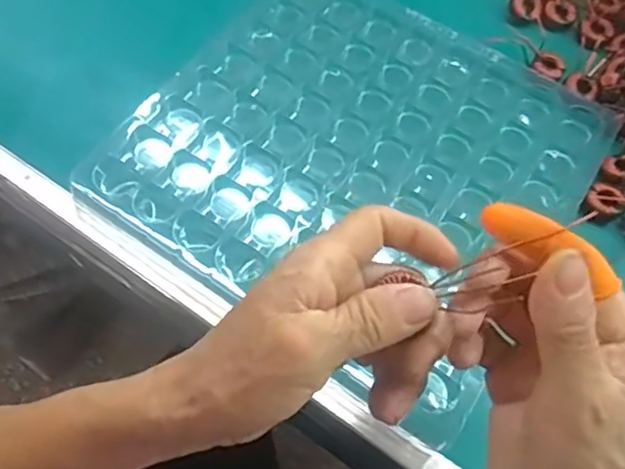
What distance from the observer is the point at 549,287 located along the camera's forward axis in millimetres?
238

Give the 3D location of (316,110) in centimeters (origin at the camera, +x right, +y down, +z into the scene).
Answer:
(0.3, -9.2, 45.7)

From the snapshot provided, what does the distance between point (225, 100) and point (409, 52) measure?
0.16m

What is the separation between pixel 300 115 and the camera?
452 millimetres

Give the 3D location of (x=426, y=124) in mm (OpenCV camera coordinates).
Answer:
(84, -81, 464)

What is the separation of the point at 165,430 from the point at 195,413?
16 mm

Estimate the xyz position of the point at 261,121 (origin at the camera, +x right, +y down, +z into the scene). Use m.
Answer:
(-0.036, -0.081, 0.444)

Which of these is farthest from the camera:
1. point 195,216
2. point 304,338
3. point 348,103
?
point 348,103

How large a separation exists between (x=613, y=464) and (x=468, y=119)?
0.946 ft

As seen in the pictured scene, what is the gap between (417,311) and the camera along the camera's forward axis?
253mm

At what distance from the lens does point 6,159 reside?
0.41 m

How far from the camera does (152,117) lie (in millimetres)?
429

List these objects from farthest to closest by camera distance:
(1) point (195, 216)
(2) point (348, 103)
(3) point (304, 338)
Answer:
(2) point (348, 103), (1) point (195, 216), (3) point (304, 338)

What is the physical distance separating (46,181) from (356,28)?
26.9 centimetres

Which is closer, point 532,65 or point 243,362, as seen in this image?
point 243,362

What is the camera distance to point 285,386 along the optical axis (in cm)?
24.0

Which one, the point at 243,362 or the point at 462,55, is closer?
the point at 243,362

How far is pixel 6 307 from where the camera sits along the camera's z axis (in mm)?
855

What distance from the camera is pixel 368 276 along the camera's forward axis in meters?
0.28

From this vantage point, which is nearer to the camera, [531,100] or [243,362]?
[243,362]

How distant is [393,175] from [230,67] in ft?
0.48

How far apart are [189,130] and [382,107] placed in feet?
0.47

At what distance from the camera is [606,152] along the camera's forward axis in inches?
18.43
